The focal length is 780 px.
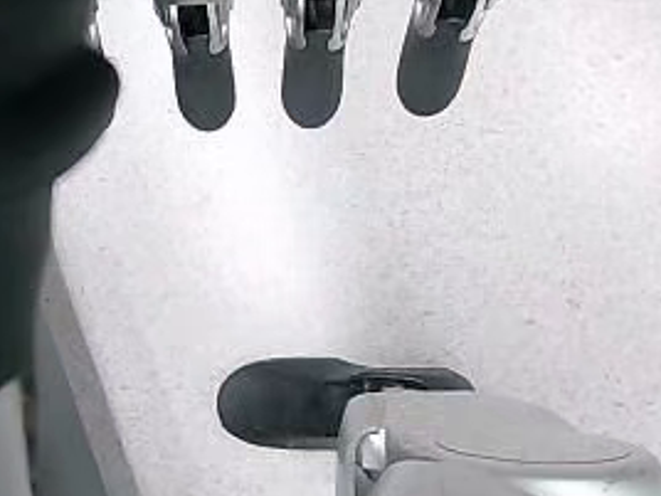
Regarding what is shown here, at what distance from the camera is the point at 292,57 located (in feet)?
0.628

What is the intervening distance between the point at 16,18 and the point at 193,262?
1.879ft

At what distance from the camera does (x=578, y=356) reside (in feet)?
1.940

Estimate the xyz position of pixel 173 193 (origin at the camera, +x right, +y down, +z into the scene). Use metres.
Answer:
(-0.128, -0.045, 0.624)

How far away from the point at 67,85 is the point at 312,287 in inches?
21.75

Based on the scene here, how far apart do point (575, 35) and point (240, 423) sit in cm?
37.7

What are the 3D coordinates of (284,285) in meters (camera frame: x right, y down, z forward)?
(-0.037, 0.029, 0.612)

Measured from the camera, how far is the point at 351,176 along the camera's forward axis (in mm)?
617

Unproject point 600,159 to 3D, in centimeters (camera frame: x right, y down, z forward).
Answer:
(19.0, -6.2, 60.4)

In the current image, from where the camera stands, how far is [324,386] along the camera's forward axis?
0.563m

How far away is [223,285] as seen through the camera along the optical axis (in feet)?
2.018

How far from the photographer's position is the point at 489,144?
61.1 cm

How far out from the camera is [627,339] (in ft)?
1.939

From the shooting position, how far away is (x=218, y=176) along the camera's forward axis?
0.623 m

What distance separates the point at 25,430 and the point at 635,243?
0.572 meters

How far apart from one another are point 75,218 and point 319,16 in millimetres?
498

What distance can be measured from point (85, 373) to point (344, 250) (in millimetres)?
235

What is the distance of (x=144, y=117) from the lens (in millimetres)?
632
